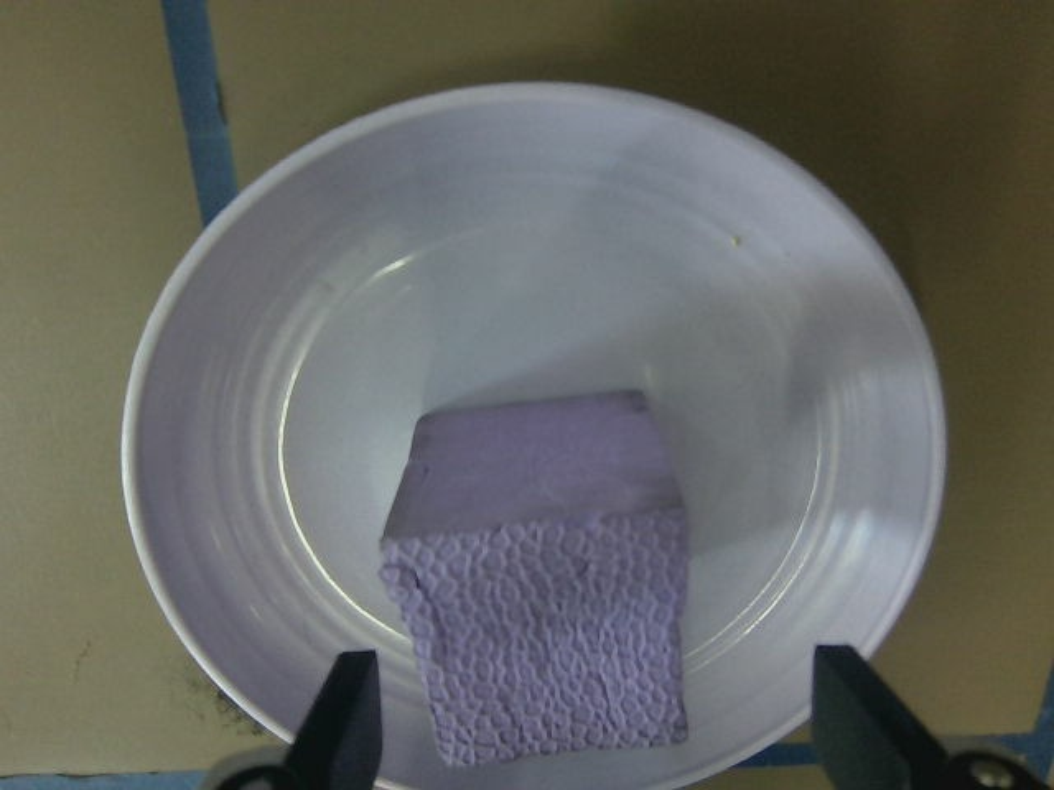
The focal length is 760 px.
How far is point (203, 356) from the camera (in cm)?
18.0
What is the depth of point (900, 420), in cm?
18.7
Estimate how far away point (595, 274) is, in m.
0.19
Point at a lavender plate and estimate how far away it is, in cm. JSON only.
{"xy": [213, 496], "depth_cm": 19.7}
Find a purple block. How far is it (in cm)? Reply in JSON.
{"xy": [544, 576], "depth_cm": 14.7}
